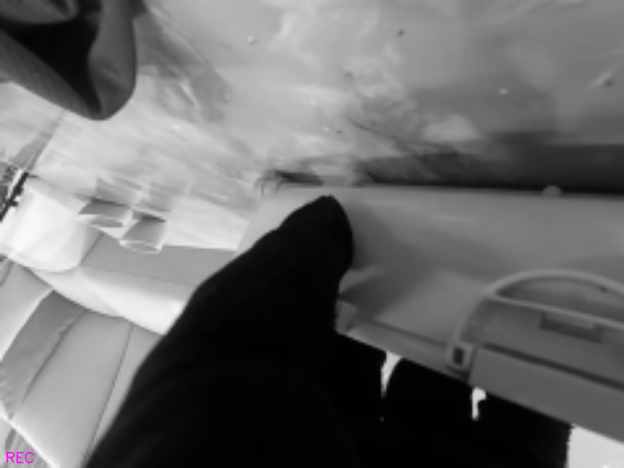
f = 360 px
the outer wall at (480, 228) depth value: 10.4 cm
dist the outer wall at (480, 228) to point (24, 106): 30.8 cm
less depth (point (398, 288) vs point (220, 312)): Point (220, 312)
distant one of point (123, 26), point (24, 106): Point (24, 106)
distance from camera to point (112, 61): 11.2 cm
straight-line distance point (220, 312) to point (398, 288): 6.6 cm
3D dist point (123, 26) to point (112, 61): 1.3 cm
